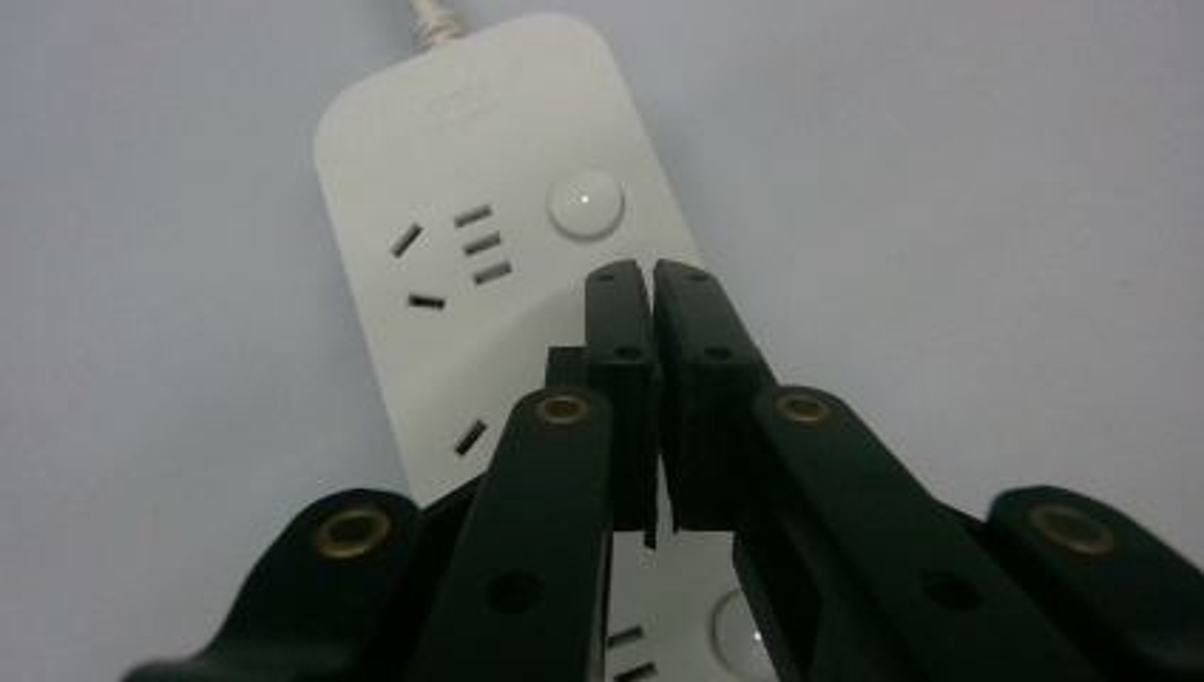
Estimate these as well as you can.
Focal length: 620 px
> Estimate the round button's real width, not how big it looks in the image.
1.5 cm
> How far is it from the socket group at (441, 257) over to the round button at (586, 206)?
3.2 cm
